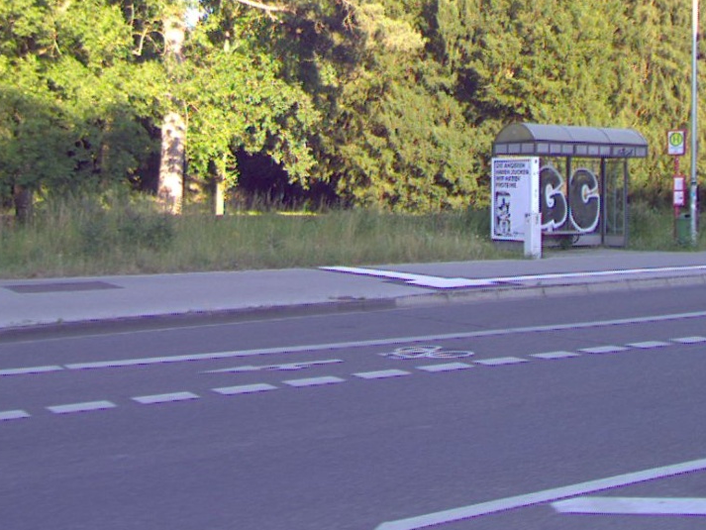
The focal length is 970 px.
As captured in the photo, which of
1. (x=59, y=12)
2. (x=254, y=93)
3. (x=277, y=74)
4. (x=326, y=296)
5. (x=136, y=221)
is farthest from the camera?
(x=254, y=93)

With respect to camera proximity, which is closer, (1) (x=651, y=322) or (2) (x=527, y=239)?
(1) (x=651, y=322)

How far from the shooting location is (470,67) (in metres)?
54.8

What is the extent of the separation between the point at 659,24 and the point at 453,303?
4594 cm

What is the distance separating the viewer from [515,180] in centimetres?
2308

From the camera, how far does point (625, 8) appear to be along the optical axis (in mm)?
56636

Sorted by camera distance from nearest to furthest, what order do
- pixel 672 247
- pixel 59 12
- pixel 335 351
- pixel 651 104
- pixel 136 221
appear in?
1. pixel 335 351
2. pixel 136 221
3. pixel 672 247
4. pixel 59 12
5. pixel 651 104

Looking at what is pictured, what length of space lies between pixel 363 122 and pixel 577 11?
46.3 feet

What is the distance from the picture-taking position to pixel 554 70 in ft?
164

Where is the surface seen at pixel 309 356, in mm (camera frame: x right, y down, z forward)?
(-411, 790, 8983)

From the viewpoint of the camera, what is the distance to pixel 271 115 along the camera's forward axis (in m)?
47.5

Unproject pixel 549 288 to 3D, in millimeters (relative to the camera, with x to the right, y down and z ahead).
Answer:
(2887, 321, 15029)

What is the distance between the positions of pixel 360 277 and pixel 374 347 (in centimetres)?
550

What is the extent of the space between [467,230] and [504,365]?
13901mm

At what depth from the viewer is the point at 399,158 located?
188 feet

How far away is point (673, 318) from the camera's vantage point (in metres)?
11.8

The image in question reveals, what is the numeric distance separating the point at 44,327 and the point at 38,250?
6.06 m

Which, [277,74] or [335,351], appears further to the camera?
[277,74]

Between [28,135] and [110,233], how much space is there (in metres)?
5.76

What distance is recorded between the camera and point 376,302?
13338 mm

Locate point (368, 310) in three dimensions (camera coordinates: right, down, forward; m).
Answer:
(0.17, 0.54, 12.35)

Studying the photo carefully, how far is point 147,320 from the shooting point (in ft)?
38.4

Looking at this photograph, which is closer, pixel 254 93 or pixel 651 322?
pixel 651 322
